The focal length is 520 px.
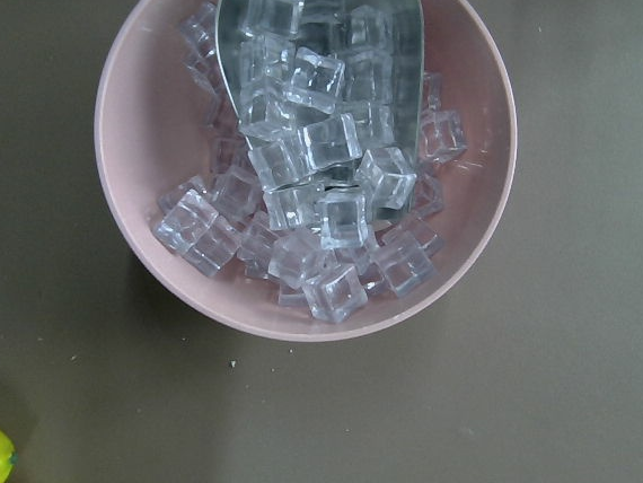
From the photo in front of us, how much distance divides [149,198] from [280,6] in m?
0.119

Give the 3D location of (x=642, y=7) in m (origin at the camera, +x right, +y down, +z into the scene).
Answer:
(0.228, -0.167, 0.366)

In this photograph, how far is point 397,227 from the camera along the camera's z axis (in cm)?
28.4

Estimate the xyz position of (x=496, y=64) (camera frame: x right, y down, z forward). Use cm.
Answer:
(8.7, -8.7, 25.6)

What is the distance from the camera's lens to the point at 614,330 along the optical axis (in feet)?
1.155

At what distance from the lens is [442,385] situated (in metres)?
0.343

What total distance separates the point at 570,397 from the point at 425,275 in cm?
16.3

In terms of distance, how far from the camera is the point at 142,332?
0.332 metres

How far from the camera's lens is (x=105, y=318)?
0.331 m

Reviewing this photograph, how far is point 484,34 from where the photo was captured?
25.5cm

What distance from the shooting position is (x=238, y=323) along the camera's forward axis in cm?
24.1

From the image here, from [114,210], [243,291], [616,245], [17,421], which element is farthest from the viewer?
[616,245]

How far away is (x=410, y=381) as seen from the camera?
1.120ft

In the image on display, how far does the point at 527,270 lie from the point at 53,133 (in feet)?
1.060

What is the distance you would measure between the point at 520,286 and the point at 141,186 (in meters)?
0.247

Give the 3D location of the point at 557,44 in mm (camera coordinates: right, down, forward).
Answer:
(165, -137, 360)

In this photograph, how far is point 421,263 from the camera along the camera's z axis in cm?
26.8

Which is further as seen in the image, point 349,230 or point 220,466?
point 220,466

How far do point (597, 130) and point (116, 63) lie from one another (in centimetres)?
30.9

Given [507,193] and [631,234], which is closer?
[507,193]

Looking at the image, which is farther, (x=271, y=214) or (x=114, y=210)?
(x=271, y=214)

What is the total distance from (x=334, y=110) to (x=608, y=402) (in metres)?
0.271

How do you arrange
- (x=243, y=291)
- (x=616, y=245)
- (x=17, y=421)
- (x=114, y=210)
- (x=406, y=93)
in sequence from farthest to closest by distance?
(x=616, y=245), (x=17, y=421), (x=243, y=291), (x=406, y=93), (x=114, y=210)
